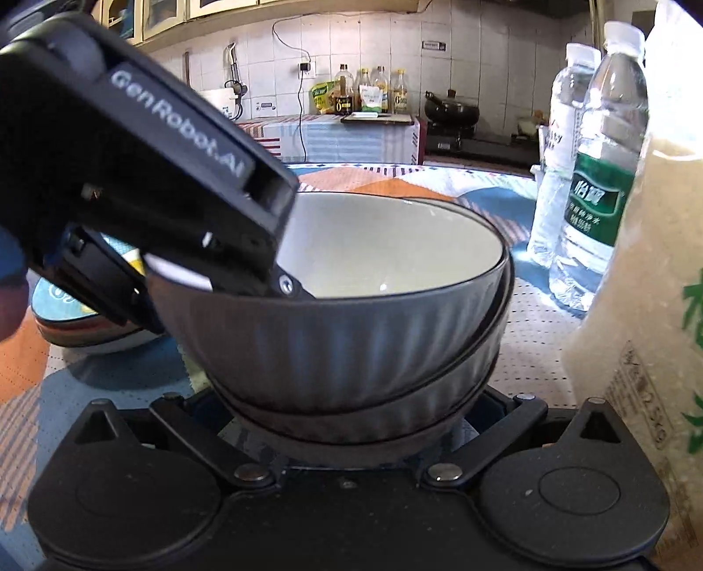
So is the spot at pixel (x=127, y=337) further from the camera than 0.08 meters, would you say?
Yes.
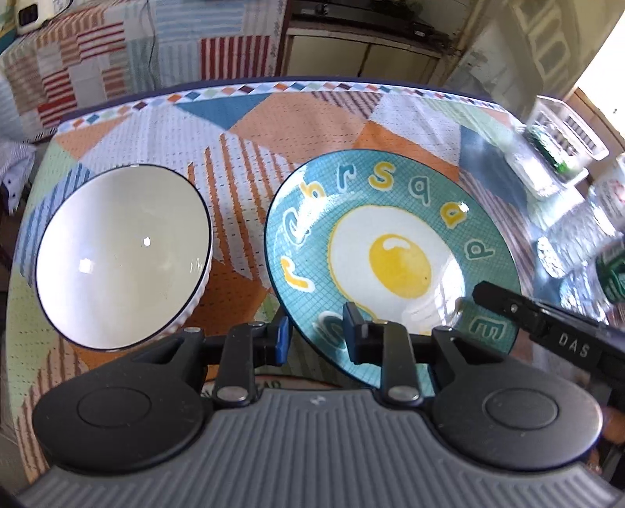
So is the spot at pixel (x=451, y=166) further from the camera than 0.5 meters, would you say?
No.
